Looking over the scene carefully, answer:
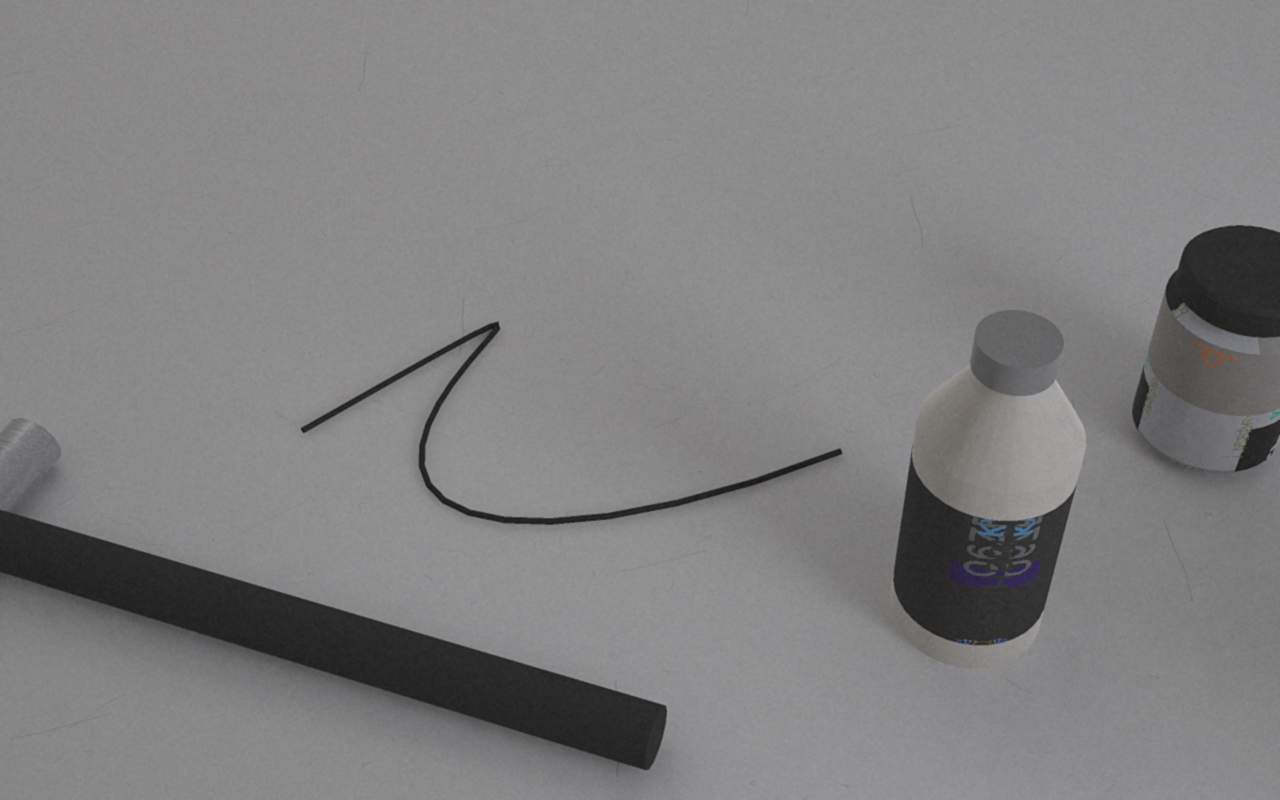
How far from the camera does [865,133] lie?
2.865 feet

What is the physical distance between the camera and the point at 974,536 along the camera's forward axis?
21.87 inches

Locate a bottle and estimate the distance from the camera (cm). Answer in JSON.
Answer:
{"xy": [988, 497], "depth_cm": 54.0}

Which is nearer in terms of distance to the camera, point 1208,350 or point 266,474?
point 1208,350

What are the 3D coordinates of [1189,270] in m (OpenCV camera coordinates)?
(0.226, -0.053, 0.632)

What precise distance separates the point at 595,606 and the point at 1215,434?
27.4cm

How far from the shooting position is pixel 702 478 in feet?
2.245

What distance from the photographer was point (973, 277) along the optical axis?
78.0 cm

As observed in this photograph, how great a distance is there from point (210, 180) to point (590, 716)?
433mm

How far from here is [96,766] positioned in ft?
1.916

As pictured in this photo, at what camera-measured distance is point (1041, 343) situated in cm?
52.5

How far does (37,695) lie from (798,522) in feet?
1.043

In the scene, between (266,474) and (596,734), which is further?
(266,474)

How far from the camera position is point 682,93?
35.68 inches

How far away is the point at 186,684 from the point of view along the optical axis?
610 mm

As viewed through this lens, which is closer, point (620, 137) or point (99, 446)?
point (99, 446)

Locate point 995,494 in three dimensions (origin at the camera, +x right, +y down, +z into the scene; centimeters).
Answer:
(12.4, 3.3, 53.8)

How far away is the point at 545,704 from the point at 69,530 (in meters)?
0.222
